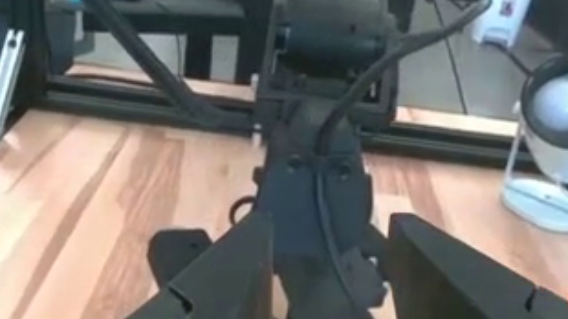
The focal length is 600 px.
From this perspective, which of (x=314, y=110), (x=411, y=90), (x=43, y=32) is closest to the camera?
(x=314, y=110)

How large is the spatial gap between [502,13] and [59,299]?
446.5 centimetres

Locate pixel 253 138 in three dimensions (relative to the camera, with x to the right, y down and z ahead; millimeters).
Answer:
(-41, -29, 797)

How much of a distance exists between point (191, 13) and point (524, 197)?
0.663m

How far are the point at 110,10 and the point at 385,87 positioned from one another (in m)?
0.475

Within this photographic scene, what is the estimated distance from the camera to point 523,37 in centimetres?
461.6

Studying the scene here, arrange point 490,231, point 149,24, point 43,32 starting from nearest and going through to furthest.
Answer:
point 490,231 < point 43,32 < point 149,24

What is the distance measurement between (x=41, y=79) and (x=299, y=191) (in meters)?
0.588

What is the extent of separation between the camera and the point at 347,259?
37.3 centimetres

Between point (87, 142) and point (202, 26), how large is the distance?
1.487 feet

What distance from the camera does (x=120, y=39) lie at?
731 millimetres

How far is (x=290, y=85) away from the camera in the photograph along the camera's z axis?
355 mm

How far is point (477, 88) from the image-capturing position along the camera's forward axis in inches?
140.70

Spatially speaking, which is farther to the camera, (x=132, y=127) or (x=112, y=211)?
(x=132, y=127)

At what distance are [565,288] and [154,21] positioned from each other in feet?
2.590

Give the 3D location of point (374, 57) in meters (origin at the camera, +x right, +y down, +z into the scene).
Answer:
(0.054, -0.061, 0.353)

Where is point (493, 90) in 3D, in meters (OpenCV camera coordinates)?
(1.257, -0.415, 3.581)

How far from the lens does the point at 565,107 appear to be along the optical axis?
63.1 cm

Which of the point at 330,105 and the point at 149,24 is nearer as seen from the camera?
the point at 330,105

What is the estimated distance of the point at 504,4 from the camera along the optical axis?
435.0 cm

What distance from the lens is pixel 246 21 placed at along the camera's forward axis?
3.726 feet

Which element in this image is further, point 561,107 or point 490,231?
point 490,231

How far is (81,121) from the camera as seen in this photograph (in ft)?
2.545
